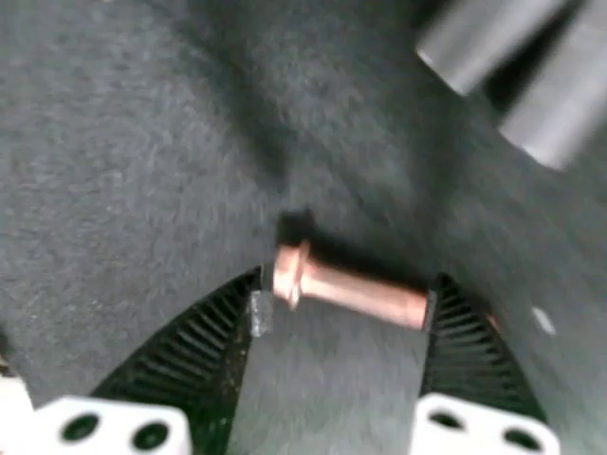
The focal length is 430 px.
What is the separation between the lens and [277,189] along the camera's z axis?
13.4 cm

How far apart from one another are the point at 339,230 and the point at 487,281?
0.049m

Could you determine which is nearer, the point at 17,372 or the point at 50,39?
the point at 50,39

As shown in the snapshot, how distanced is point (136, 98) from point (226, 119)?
28 millimetres

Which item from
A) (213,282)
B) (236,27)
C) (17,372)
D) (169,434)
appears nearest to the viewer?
(169,434)

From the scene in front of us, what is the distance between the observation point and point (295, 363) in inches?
7.05

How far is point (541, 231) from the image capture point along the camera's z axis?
0.123m

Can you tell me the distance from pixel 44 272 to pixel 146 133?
0.294 ft

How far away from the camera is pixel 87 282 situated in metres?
0.178

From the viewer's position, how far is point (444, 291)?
114 mm

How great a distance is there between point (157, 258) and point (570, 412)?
16.5 centimetres

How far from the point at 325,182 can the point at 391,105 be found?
0.029 meters

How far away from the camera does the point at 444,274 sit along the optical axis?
0.401ft

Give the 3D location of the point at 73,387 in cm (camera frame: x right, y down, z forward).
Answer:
(-11.5, 8.6, 22.5)

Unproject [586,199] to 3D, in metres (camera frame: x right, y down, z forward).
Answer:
(0.078, -0.006, 0.115)

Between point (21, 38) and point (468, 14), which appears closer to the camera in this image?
point (468, 14)

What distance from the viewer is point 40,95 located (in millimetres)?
134

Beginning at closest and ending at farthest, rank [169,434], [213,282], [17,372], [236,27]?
[169,434] → [236,27] → [213,282] → [17,372]

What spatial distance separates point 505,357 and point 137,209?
0.121 metres

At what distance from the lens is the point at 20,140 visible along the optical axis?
14.6 centimetres

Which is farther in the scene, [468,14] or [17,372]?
[17,372]

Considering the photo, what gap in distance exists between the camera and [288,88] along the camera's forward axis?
116mm

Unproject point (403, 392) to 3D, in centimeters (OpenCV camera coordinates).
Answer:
(4.4, 6.9, 17.5)
